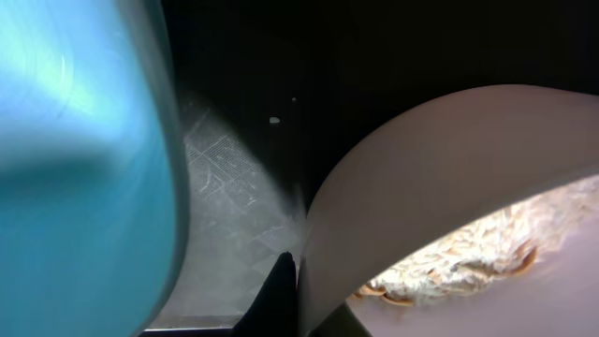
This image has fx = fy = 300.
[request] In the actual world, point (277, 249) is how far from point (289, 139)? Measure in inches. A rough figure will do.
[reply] 2
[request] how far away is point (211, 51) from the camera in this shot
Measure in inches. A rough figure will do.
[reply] 3
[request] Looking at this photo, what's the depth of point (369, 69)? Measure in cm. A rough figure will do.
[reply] 8
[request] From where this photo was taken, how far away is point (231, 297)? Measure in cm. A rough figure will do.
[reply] 13
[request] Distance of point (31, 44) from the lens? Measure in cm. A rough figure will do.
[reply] 6
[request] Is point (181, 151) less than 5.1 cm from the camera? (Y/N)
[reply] N
